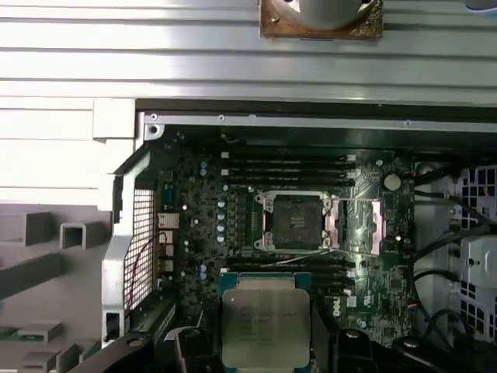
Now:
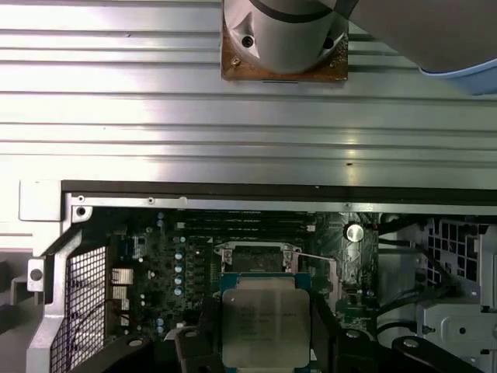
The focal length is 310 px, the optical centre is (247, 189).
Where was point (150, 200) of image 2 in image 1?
[220, 117]
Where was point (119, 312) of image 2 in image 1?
[163, 258]
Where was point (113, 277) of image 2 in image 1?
[160, 222]
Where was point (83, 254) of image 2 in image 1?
[139, 190]
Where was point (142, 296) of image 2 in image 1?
[186, 243]
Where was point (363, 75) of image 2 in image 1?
[397, 34]
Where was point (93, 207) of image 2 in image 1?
[165, 126]
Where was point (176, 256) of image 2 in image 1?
[219, 203]
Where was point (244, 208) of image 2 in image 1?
[310, 125]
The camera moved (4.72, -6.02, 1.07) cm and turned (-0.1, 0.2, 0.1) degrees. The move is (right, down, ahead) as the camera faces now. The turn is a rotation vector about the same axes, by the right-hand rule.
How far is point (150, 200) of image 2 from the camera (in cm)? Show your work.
Same point in image 1: (220, 117)
Lens distortion: small
With the camera's turn undone = (220, 117) rotated by (0.1, -0.2, -0.1) degrees = (219, 116)
Shift in y = 116 - 200 = -84 px
Pixels from centre = 116 - 189 = -73 px
Depth = (focal length * move down - pixels from centre * move ahead) / shift = (310 * (-6.02) - (-73) * 1.07) / (-84) = (-1866.2 - (-78.11)) / (-84) = -1788.09 / (-84) = 21.3 cm
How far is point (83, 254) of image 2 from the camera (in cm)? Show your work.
Same point in image 1: (139, 190)
Lens distortion: small
With the camera's turn undone = (139, 190) rotated by (0.1, -0.2, -0.1) degrees = (138, 190)
Shift in y = 190 - 254 = -64 px
Pixels from centre = 190 - 189 = 1 px
Depth = (focal length * move down - pixels from centre * move ahead) / shift = (310 * (-6.02) - 1 * 1.07) / (-64) = (-1866.2 - 1.07) / (-64) = -1867.27 / (-64) = 29.2 cm
